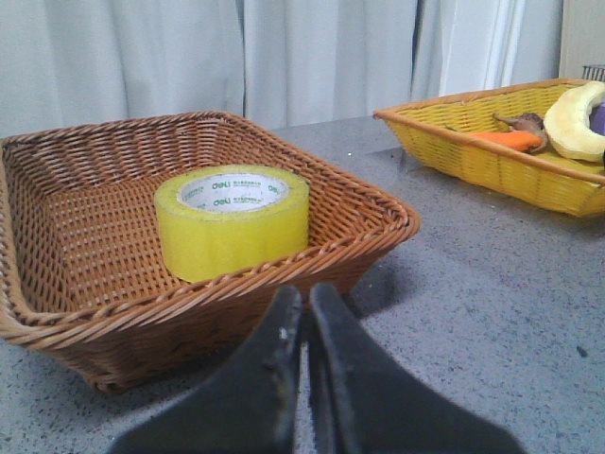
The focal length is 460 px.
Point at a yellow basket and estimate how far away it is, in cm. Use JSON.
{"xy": [431, 128], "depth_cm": 49.5}
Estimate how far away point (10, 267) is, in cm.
23.5
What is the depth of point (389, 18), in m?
0.785
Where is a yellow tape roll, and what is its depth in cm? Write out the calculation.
Position in the image: (228, 218)
Opposite edges: (159, 232), (307, 203)
Span in the image = √((307 - 159)² + (232 - 203)²) = 151 px
True span ≈ 10.3 cm
Distance = focal length · true span / span in the image = 460 · 10.3 / 151 = 31.4 cm
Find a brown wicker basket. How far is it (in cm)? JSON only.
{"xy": [82, 314], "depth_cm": 20.0}
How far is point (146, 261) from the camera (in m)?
0.348
